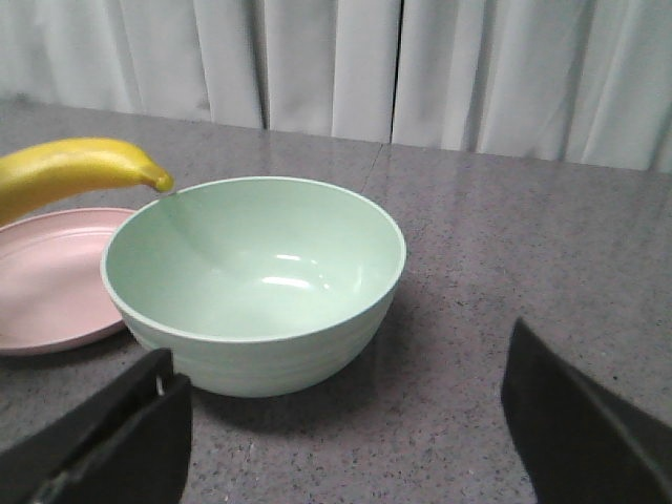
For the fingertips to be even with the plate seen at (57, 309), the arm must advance 27.6 centimeters.
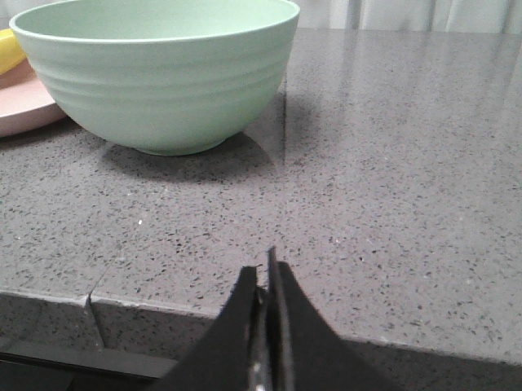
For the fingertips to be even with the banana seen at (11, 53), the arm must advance 34.3 centimeters.
